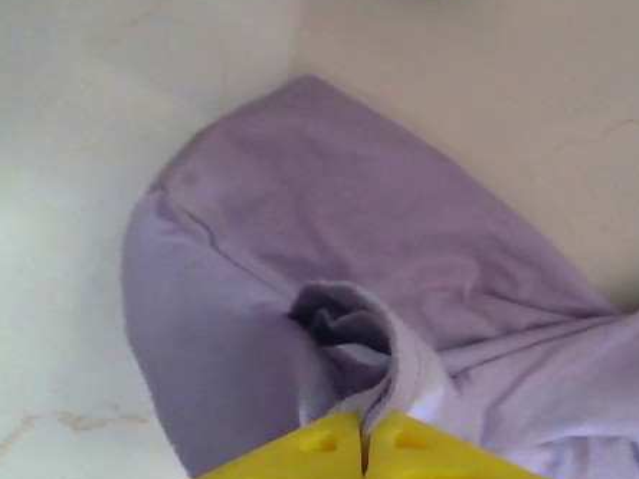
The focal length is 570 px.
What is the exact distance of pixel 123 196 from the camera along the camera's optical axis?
0.25m

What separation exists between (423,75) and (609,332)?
0.573 feet

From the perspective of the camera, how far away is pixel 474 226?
0.29 metres

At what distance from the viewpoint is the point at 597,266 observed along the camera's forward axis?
1.086 feet

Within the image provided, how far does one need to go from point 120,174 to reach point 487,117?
7.62 inches

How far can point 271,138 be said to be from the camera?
0.855 ft

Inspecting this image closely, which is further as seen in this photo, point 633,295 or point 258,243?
point 633,295

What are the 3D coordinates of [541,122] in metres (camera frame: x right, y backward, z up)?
(0.130, -0.321, 0.068)

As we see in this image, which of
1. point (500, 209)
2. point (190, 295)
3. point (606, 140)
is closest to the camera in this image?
point (190, 295)

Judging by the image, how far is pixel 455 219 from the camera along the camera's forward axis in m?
0.28

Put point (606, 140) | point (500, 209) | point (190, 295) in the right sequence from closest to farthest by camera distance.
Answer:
1. point (190, 295)
2. point (500, 209)
3. point (606, 140)

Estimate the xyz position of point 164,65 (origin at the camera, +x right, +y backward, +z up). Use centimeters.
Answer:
(-6.9, -25.9, 7.9)

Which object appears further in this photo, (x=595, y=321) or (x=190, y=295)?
(x=595, y=321)

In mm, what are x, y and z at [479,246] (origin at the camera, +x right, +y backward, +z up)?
(84, -291, -4)

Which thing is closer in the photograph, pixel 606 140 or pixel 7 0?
pixel 7 0

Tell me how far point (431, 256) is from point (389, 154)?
5.5 cm

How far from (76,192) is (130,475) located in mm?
125

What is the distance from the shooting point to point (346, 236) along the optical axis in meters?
0.27

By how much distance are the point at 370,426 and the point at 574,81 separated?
0.31 meters

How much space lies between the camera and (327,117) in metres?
0.27

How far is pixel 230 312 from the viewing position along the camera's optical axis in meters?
0.23

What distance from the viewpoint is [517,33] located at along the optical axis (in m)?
0.32

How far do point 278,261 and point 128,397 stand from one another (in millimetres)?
88
